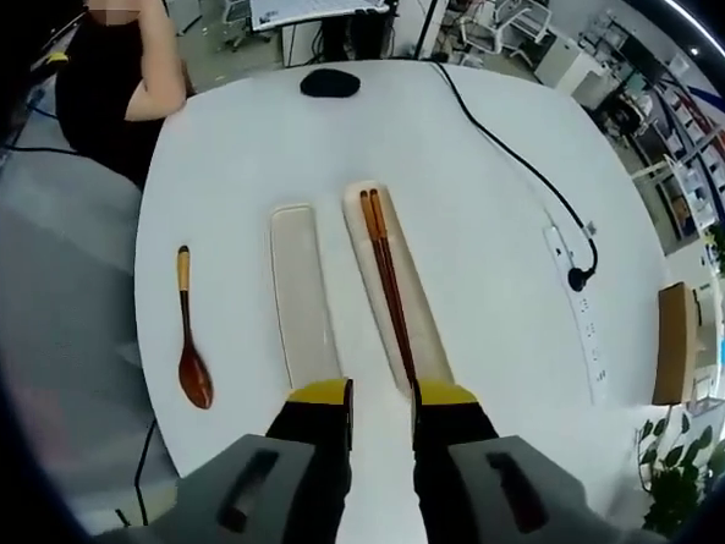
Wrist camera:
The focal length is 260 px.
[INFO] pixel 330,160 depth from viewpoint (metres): 0.313
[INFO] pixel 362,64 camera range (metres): 0.401
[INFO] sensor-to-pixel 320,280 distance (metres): 0.266
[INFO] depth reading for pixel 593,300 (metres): 0.291
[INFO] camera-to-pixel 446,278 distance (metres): 0.279
